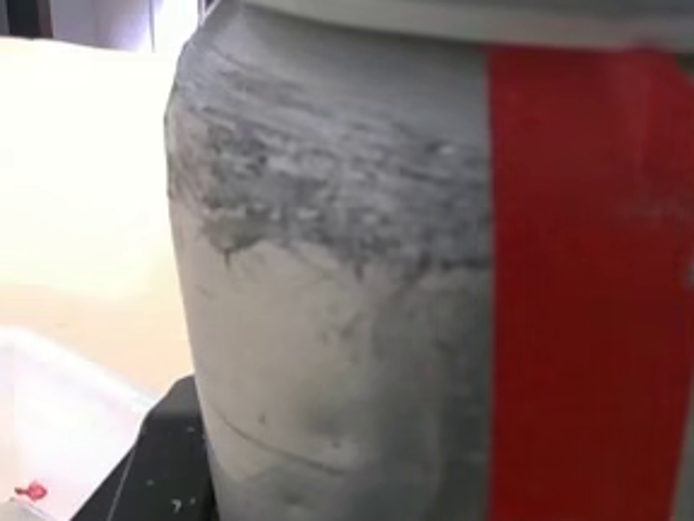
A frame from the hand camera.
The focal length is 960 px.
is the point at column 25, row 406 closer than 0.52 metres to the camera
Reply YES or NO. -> YES
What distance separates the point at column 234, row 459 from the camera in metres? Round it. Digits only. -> 0.06
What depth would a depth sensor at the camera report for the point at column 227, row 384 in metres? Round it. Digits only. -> 0.06
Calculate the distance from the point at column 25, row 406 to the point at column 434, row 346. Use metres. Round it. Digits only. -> 0.25
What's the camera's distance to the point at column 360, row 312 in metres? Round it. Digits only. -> 0.05
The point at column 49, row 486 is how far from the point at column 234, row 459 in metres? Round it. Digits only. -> 0.22
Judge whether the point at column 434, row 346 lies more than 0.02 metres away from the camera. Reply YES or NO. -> YES
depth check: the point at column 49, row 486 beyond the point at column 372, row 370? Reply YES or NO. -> YES
